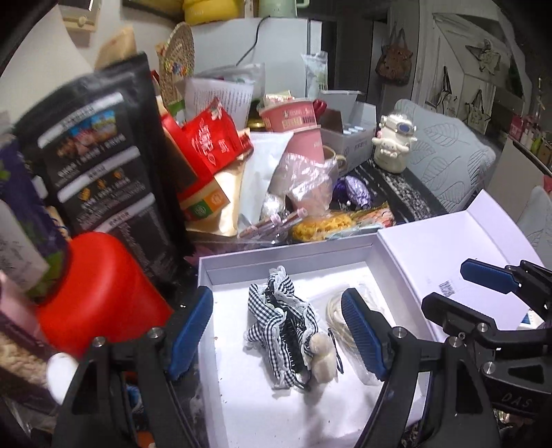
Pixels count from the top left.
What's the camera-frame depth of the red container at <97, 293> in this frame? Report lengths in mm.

88 millimeters

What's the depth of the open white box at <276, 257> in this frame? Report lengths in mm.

242 millimeters

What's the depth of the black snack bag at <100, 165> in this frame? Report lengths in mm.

127 millimeters

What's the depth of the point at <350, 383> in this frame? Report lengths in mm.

172 millimeters

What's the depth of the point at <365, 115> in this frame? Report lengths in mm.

484 millimeters

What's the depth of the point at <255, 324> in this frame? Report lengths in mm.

189 millimeters

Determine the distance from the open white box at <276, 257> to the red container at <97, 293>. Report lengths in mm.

187 millimeters

